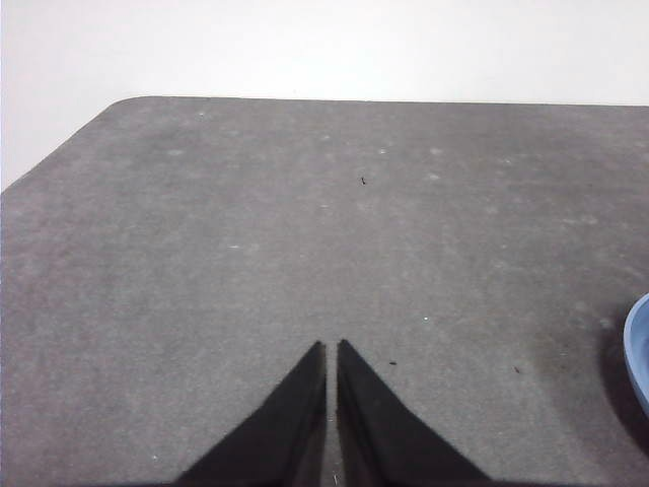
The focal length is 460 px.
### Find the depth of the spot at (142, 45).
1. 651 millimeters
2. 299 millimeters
1

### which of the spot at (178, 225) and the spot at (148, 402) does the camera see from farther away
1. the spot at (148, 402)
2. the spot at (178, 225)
2

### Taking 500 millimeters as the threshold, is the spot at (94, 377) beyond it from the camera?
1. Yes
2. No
2

